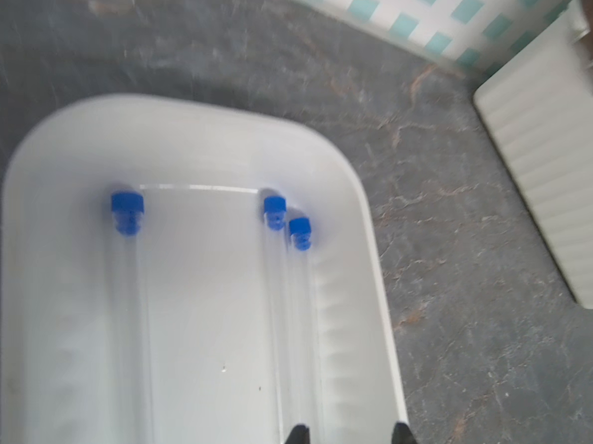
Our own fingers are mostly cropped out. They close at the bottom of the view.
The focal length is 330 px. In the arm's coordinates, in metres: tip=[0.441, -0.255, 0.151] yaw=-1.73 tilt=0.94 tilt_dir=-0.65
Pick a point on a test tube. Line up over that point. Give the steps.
Test tube: pixel (131, 332)
Going straight down, the gripper lands at: (229, 407)
Offset right in the image ≈ -0.056 m
Offset up in the image ≈ 0.038 m
Image right, in the arm's axes = (cos(yaw), sin(yaw)) = (cos(-1.73), sin(-1.73)) = (-0.159, -0.987)
Image up, in the arm's axes = (-sin(yaw), cos(yaw)) = (0.987, -0.159)
Move = offset right × image right + offset up × image up = -0.056 × (-0.159, -0.987) + 0.038 × (0.987, -0.159) = (0.046, 0.049) m
New position = tip + move = (0.441, -0.255) + (0.046, 0.049) = (0.487, -0.206) m
Length of the move = √(0.046² + 0.049²) = 0.067 m
Lined up already (within 0.02 m)? 0.067 ≥ 0.02, so no
